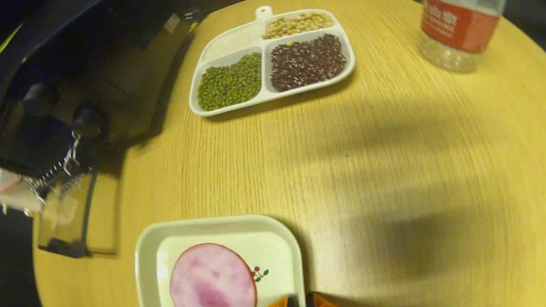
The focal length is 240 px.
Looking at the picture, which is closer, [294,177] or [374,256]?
[374,256]

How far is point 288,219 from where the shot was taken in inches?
5.76

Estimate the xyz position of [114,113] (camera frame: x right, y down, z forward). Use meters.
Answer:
(-0.156, -0.055, 0.195)

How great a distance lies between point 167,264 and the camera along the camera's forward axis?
0.523 ft

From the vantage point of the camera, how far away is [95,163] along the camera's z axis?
0.223 m

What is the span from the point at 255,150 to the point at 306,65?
0.089m

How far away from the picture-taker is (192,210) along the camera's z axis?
178mm

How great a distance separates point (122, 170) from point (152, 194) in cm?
7.9

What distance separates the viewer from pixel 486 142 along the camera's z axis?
0.120m

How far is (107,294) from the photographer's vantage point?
0.185 metres

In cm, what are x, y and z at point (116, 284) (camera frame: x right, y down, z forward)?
(-18.2, 14.8, 18.3)

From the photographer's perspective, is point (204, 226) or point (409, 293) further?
point (204, 226)

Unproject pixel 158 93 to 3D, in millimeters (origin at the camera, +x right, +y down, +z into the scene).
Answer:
(-129, -83, 242)

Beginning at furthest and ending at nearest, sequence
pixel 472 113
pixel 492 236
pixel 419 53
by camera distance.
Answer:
1. pixel 419 53
2. pixel 472 113
3. pixel 492 236

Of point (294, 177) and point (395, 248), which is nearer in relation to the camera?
point (395, 248)

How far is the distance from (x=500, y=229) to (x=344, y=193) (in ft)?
0.374

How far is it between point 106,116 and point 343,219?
236mm

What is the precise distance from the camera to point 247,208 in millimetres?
160

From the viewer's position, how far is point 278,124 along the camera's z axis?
18.2 cm

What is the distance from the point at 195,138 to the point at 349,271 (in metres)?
0.175

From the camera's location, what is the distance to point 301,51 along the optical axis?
0.639 feet

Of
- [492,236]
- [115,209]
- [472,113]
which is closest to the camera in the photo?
[492,236]

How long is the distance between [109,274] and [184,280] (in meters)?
0.142
